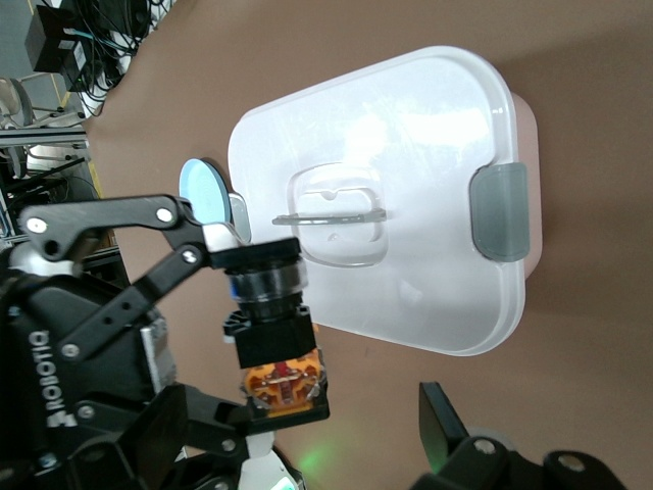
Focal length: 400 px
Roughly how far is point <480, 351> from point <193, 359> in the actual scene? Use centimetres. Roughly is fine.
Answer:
98
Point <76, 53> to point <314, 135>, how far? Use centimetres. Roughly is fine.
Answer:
104
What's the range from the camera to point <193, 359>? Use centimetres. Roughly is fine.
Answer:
111
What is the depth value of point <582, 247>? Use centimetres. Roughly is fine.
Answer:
37
